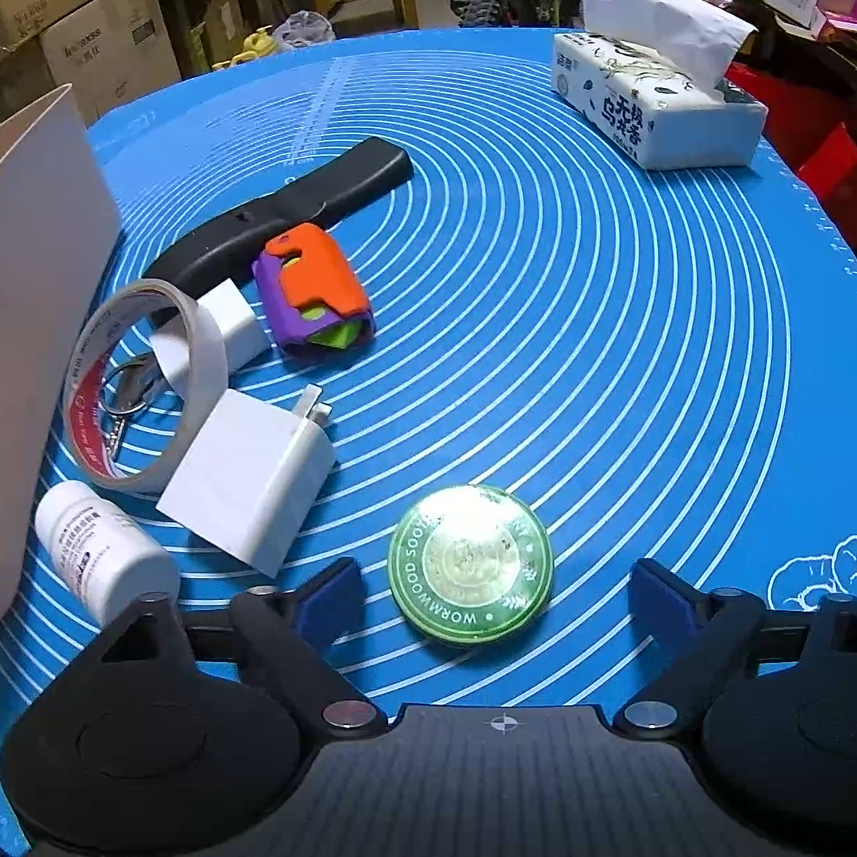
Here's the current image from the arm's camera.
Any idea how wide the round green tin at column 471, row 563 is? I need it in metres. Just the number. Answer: 0.049
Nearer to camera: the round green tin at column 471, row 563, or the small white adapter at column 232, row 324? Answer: round green tin
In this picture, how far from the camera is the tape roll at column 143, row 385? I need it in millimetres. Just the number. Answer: 192
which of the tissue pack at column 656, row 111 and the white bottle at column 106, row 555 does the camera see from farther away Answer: tissue pack
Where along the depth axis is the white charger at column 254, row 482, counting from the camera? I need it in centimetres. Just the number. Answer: 14.8
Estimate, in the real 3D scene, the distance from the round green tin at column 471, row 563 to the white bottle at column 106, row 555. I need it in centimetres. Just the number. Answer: 12.0
